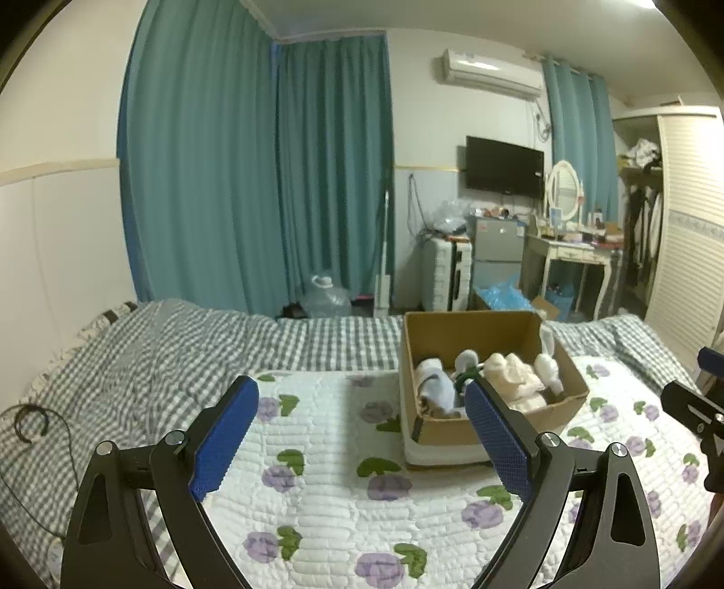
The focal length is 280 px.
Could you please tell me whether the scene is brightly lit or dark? Brightly lit
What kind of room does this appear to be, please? A bedroom
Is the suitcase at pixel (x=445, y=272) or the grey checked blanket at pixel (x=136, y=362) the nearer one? The grey checked blanket.
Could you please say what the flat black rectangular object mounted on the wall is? It is a flat-screen television.
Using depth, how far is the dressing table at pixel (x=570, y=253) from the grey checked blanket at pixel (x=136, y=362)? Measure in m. Around 2.47 m.
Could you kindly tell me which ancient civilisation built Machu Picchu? The Inca
